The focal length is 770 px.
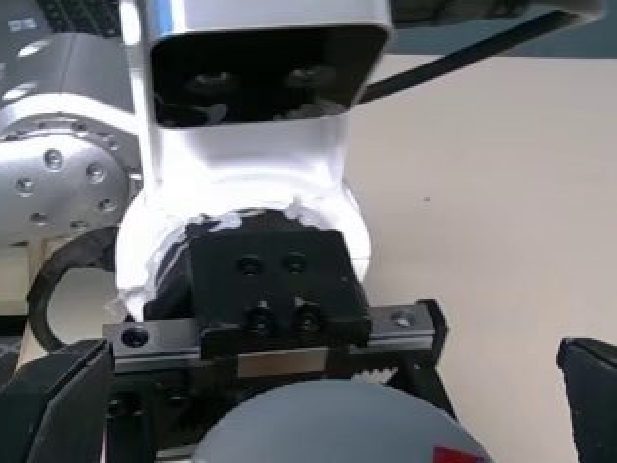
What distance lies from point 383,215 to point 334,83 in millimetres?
335

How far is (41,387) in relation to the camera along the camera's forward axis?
0.099 m

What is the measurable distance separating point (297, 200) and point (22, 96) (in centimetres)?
8.6

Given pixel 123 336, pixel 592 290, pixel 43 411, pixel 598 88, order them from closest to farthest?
1. pixel 43 411
2. pixel 123 336
3. pixel 592 290
4. pixel 598 88

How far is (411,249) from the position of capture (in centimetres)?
47.6

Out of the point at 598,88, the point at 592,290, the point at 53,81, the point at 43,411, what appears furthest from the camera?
the point at 598,88

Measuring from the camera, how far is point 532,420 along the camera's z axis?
0.366 metres

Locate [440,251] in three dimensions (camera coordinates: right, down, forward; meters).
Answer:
(0.079, 0.013, 0.476)

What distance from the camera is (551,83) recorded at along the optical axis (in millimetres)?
692

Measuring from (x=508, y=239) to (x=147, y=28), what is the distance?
37.7 cm

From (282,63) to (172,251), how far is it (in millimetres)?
58

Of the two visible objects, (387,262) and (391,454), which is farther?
(387,262)

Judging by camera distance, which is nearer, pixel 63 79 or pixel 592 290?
pixel 63 79

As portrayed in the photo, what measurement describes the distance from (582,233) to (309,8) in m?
0.398

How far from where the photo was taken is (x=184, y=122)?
7.15 inches

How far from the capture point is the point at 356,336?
0.159 meters

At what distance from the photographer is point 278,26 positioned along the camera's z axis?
0.478 feet

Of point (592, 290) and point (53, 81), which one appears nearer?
point (53, 81)

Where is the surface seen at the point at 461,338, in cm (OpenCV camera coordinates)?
(8.1, 5.8, 41.2)

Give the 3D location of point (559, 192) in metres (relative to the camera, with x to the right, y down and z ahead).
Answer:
(0.171, -0.025, 0.542)

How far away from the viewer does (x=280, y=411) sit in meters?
0.124

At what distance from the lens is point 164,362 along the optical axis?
0.156 m

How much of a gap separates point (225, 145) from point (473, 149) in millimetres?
418
